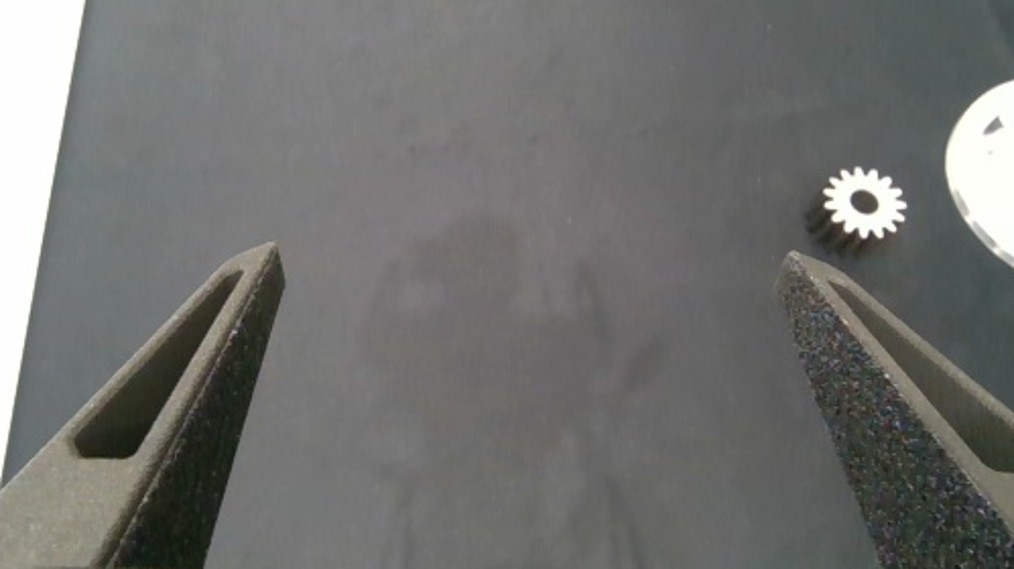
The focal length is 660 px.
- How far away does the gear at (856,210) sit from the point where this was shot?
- 14.1 inches.
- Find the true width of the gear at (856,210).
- 1.5 inches.
